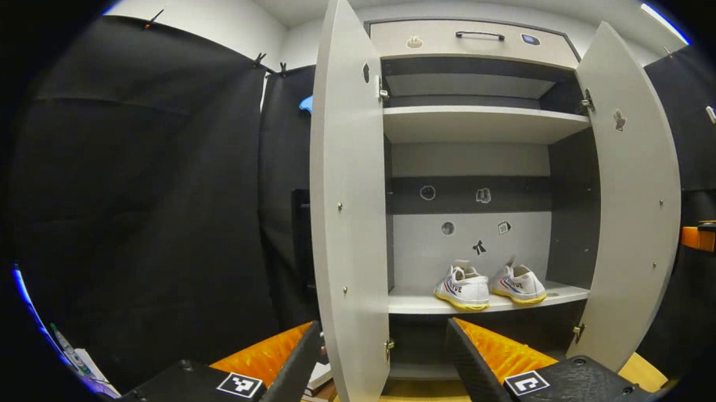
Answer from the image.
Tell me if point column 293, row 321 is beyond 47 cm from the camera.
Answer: yes
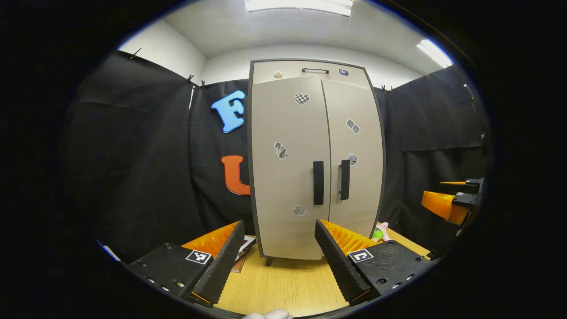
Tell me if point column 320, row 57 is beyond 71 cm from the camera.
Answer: yes
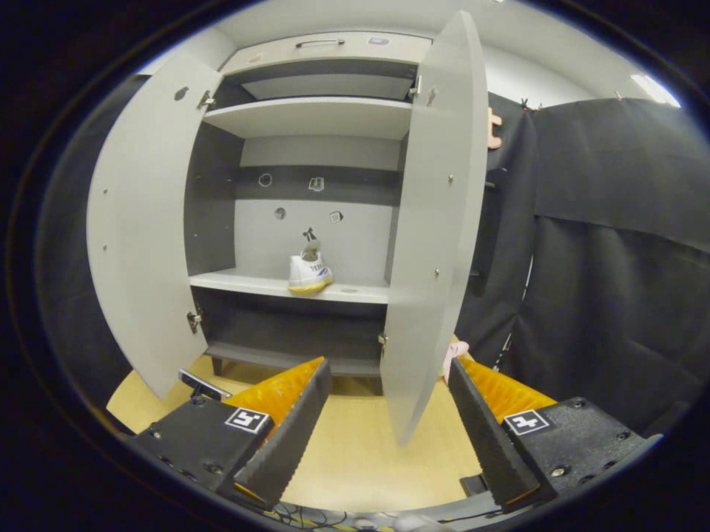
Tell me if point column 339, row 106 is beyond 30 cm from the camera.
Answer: yes
